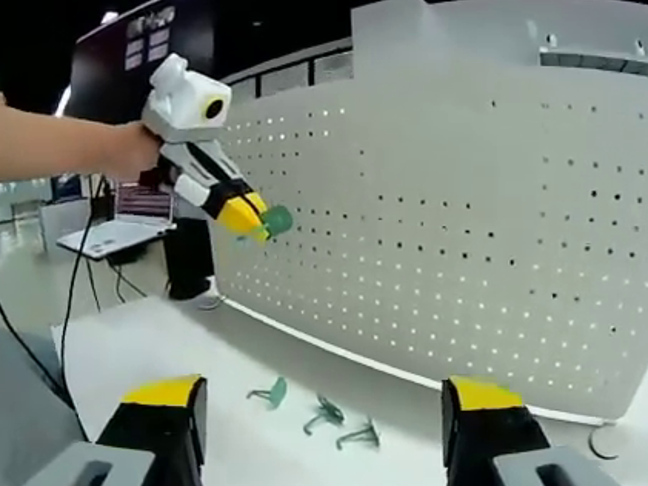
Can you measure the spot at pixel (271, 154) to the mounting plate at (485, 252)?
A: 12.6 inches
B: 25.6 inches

A

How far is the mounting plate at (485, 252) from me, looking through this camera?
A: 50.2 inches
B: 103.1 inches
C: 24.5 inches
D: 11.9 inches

D

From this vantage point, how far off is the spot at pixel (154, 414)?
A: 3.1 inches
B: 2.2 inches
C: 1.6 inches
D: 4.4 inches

A

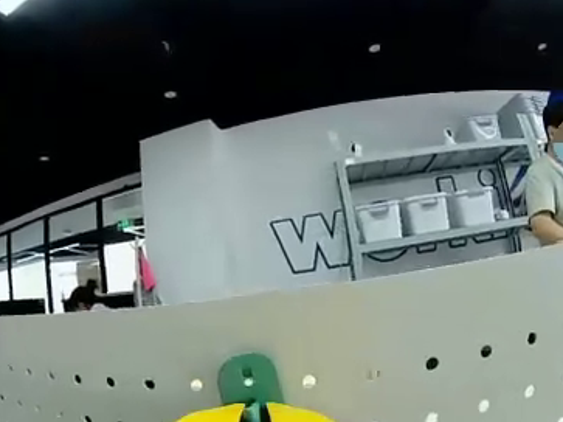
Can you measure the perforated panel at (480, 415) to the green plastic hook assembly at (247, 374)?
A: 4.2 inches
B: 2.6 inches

A

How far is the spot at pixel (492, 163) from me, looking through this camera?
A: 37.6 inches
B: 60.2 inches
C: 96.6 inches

C

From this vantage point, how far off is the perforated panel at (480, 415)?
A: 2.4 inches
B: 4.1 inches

B

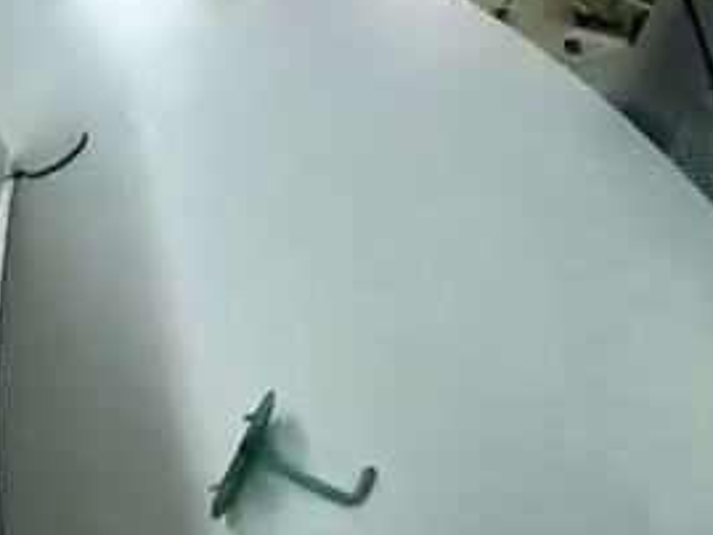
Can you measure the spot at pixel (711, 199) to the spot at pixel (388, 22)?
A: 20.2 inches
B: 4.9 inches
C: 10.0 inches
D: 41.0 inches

C

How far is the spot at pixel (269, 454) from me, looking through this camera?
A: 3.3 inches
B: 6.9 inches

B

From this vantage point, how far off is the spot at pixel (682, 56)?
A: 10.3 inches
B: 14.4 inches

A

